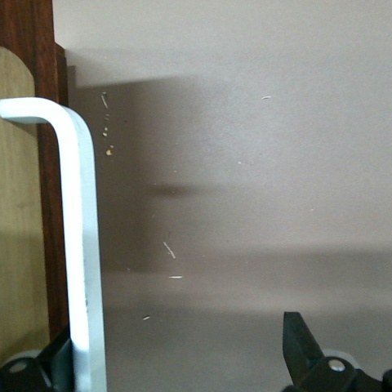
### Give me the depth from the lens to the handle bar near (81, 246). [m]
Roughly 0.118m.

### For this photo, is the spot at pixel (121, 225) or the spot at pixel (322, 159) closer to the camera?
The spot at pixel (322, 159) is the nearer one.

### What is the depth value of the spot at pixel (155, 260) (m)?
About 0.278m from the camera.

